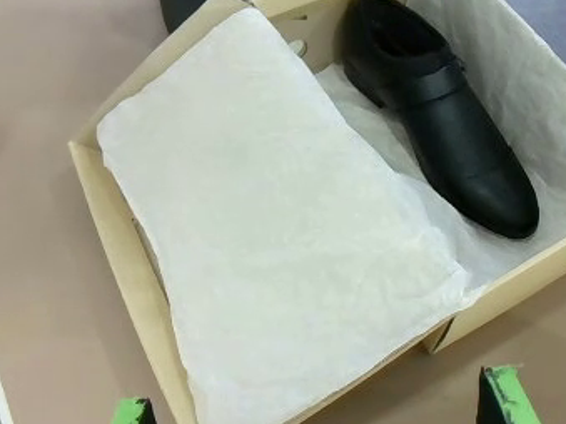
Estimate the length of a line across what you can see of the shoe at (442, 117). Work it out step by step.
Actual span ≈ 27.6 cm
Edges: (353, 4), (532, 232)
Span in pixels = √((532 − 353)² + (232 − 4)²) = 290 px
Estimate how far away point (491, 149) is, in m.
0.522
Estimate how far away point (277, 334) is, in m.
0.437
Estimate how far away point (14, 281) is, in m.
0.517
